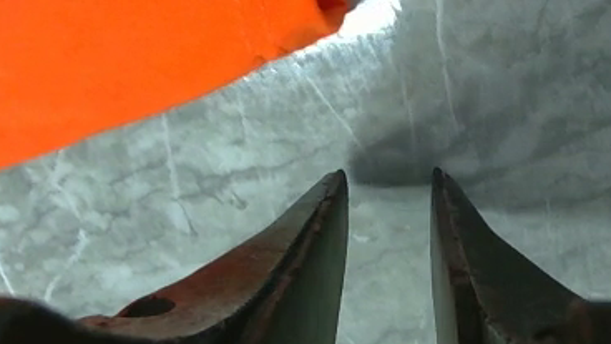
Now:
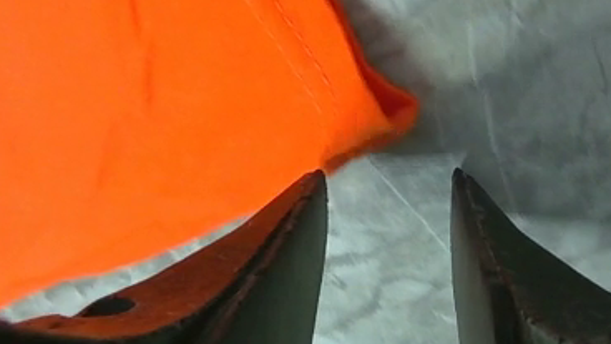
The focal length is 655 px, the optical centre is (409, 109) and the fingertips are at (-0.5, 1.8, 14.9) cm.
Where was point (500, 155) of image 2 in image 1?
[445, 53]
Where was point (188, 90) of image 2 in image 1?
out of view
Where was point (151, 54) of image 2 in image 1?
out of view
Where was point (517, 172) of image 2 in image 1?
[461, 72]
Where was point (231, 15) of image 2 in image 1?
out of view
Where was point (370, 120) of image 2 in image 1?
[300, 15]
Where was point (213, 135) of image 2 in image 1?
[97, 24]
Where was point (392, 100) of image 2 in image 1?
out of view
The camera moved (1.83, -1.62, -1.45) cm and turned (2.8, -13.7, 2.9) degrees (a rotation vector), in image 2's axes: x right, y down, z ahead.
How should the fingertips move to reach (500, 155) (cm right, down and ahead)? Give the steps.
Match in image 1: (445, 53)
Lens distortion: small
Corrected for the turn = (445, 53) rotated by (-2.8, 13.7, -2.9) degrees = (605, 78)
Disparity in x = 605 − 500 = 105 px
Pixels from centre = 605 − 409 = 196 px
Depth = (focal length × move right − pixels from centre × move ahead) ÷ disparity = (655 × 1.83 − 196 × (-1.45)) ÷ 105 = (1198.65 − (-284.2)) ÷ 105 = 1482.85 ÷ 105 = 14.1 cm
Right of the camera = (x − centre x) × depth ÷ focal length = (500 − 409) × 14.1 ÷ 655 = 2.0 cm
Down from the camera = (y − centre y) × depth ÷ focal length = (155 − 109) × 14.1 ÷ 655 = 1.0 cm
From the fingertips = (right, down, depth) − fingertips = (2.0, 1.0, 14.1) − (-0.5, 1.8, 14.9) = (2.5, -0.8, -0.8) cm
Would closing now pinch that exact spot? maybe
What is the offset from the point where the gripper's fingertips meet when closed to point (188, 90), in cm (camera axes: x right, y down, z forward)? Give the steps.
Match in image 1: out of view, so can't triangulate
Depth ≈ 17.0 cm
Right of the camera = (x − centre x) × depth ÷ focal length = (188 − 409) × 17.0 ÷ 655 = -5.7 cm
Down from the camera = (y − centre y) × depth ÷ focal length = (90 − 109) × 17.0 ÷ 655 = -0.5 cm
From the fingertips = (right, down, depth) − fingertips = (-5.7, -0.5, 17.0) − (-0.5, 1.8, 14.9) = (-5.2, -2.3, 2.1) cm
Would closing now pinch that exact spot? no
